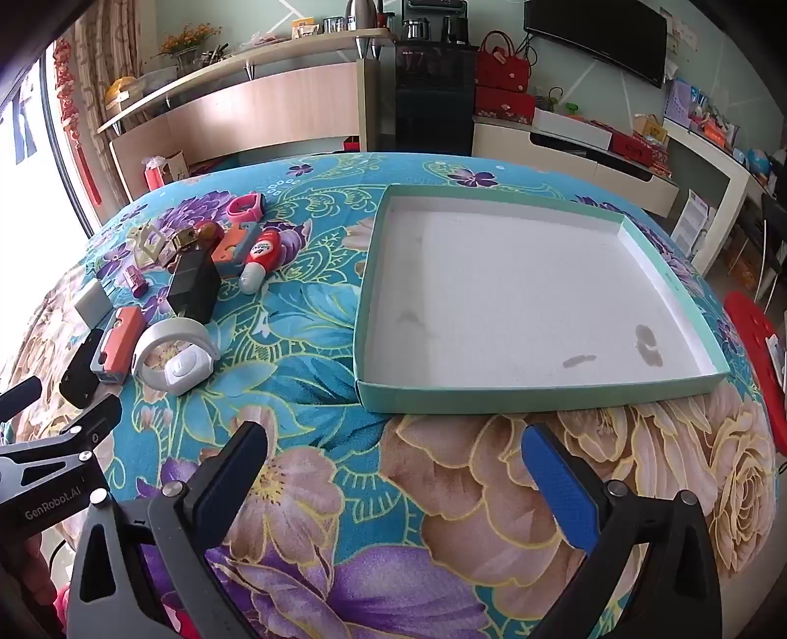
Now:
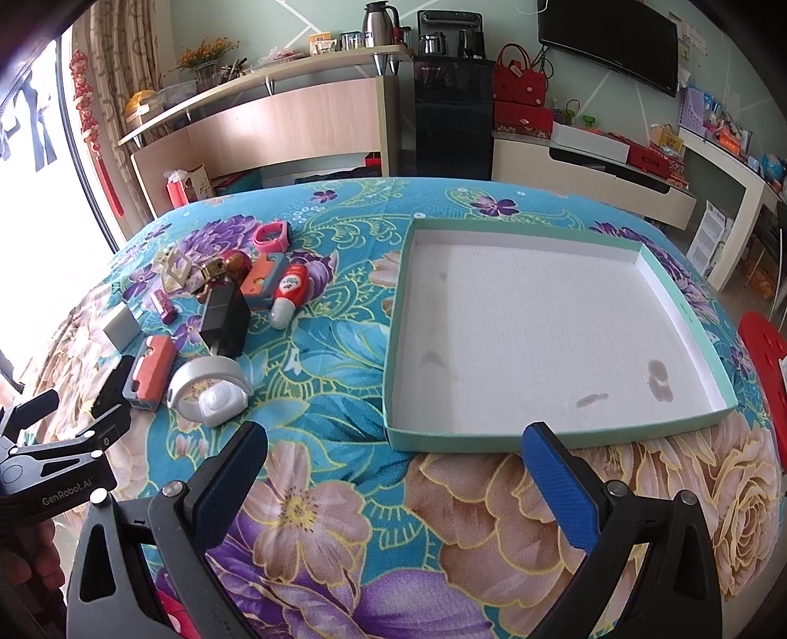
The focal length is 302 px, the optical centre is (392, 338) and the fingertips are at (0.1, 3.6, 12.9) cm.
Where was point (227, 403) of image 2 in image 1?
[192, 369]
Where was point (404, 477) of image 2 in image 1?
[379, 441]
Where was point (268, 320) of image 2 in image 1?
[238, 286]
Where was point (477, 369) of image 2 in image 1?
[456, 328]
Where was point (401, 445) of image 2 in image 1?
[374, 404]
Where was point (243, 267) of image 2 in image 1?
[215, 236]
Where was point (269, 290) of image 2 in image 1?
[240, 256]
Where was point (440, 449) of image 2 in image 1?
[418, 409]
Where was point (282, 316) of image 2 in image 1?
[252, 280]
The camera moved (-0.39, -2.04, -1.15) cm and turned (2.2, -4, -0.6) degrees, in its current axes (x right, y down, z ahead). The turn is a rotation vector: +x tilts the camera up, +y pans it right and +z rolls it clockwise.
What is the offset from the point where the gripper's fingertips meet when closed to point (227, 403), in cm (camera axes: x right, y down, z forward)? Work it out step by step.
Same point in image 1: (192, 369)
Lens distortion: too large to triangulate
Depth by eye ≈ 18.7 cm
Right of the camera ≈ -11.7 cm
Down from the camera ≈ 4.6 cm
Offset = (right, down, depth) − fingertips = (-11.7, 4.6, 18.7) − (0.1, 3.6, 12.9) = (-11.8, 1.0, 5.8) cm
Between the fingers? no
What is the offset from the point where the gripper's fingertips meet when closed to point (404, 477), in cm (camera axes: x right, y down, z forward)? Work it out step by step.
Same point in image 1: (379, 441)
Lens distortion: too large to triangulate
Depth by eye ≈ 16.0 cm
Right of the camera ≈ 0.7 cm
Down from the camera ≈ 8.0 cm
Offset = (right, down, depth) − fingertips = (0.7, 8.0, 16.0) − (0.1, 3.6, 12.9) = (0.6, 4.4, 3.1) cm
Between the fingers? no
